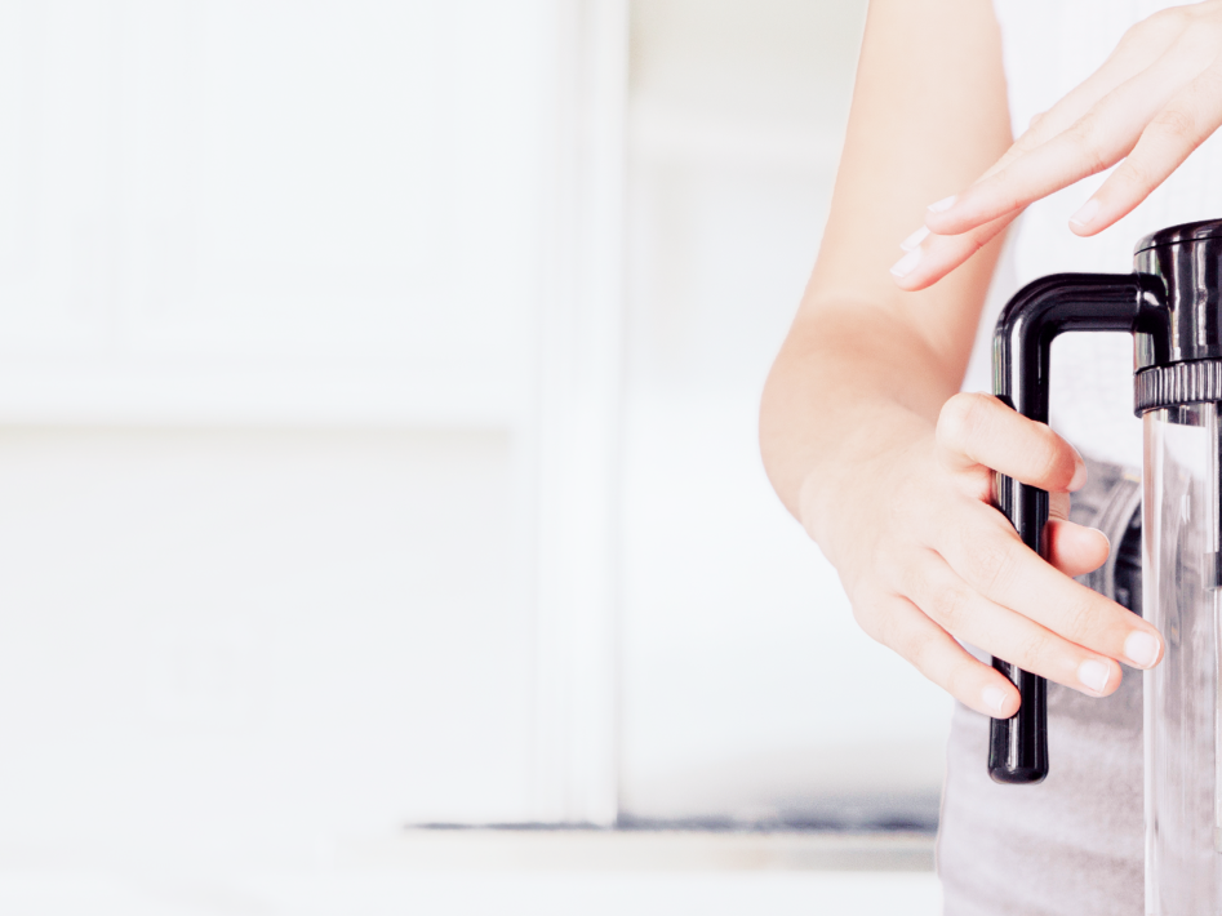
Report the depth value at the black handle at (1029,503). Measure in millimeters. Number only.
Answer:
702
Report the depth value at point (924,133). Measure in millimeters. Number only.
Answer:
1027
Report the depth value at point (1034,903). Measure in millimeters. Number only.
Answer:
965
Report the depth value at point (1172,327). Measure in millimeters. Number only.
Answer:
681
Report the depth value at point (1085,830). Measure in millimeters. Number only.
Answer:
953
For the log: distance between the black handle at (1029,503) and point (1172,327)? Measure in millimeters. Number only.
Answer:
66
